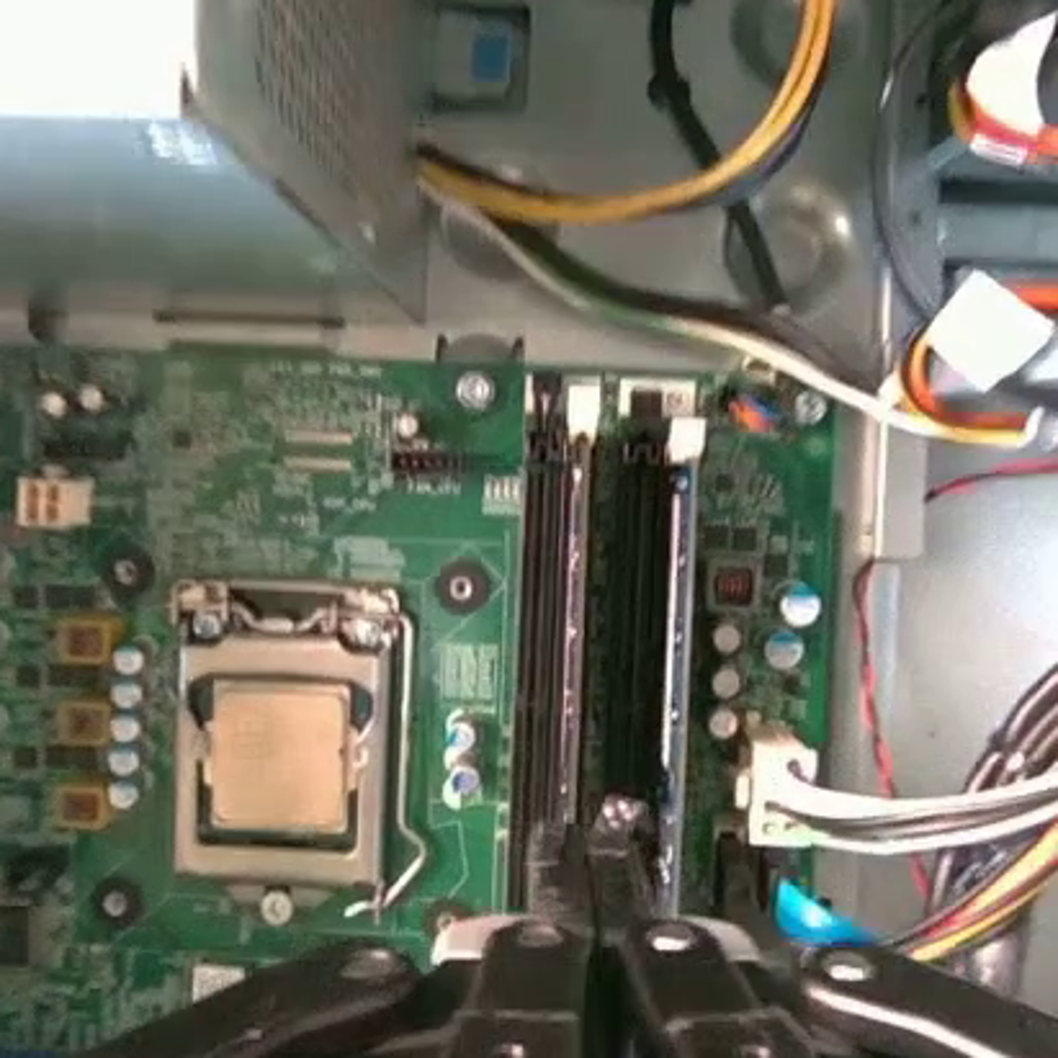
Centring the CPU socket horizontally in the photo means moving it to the right.
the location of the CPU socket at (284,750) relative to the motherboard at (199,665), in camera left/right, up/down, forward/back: 19 millimetres right, 18 millimetres down and 2 millimetres back
